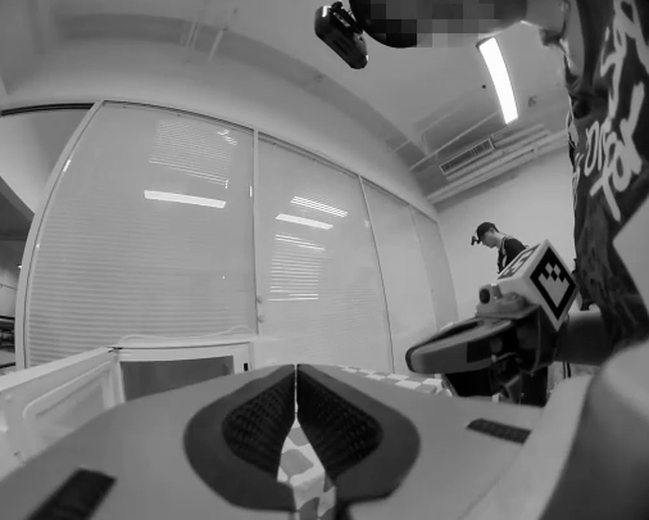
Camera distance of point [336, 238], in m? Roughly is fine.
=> about 1.3 m
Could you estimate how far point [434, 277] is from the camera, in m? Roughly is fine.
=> about 2.3 m
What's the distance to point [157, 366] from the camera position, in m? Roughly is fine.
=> about 0.5 m
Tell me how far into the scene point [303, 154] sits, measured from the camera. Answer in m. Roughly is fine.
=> about 1.4 m
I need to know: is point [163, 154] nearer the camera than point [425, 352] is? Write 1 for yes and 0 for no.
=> 0
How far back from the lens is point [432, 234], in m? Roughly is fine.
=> about 2.7 m
